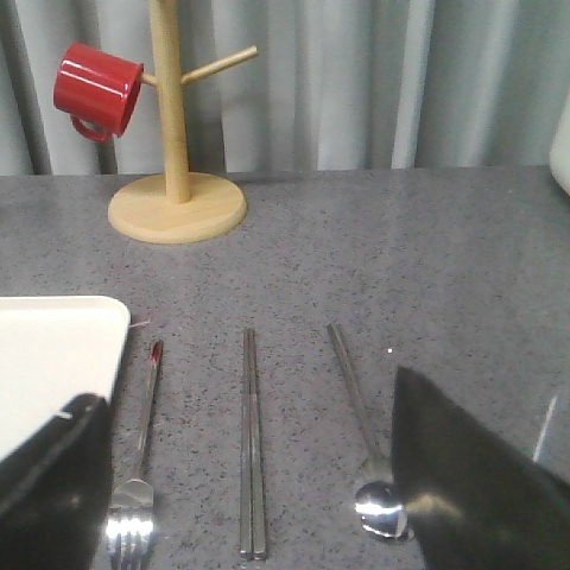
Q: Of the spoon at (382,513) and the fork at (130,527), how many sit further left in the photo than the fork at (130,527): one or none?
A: None
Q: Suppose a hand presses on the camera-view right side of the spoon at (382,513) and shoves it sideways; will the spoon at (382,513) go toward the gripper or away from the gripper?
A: Toward the gripper
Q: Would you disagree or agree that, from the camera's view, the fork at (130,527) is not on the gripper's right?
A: Agree
